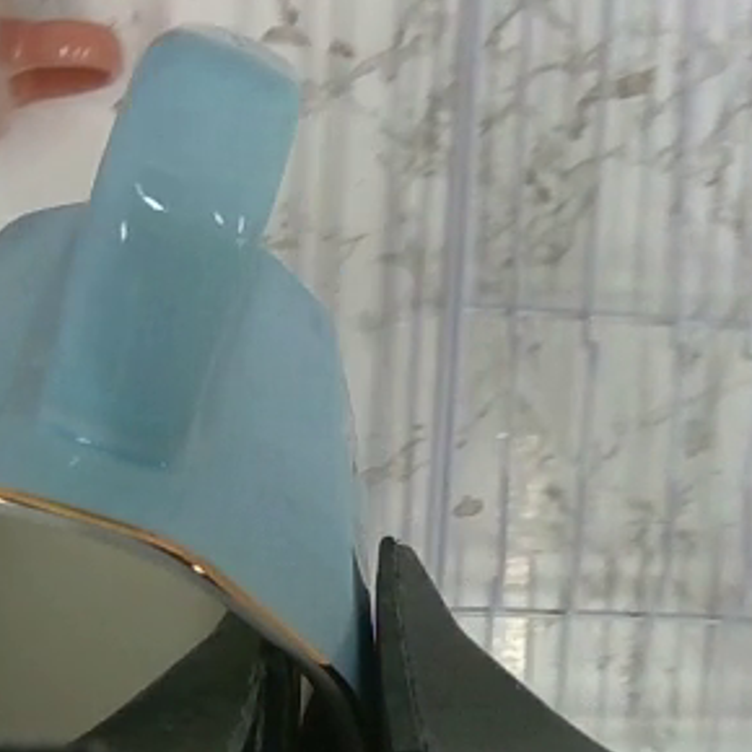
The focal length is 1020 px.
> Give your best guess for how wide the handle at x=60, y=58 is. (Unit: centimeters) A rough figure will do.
about 3 cm
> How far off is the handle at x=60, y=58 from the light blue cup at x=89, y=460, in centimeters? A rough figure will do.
about 22 cm
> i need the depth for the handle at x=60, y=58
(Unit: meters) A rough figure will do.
about 0.29 m
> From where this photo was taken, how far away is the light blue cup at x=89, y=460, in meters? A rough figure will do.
about 0.11 m
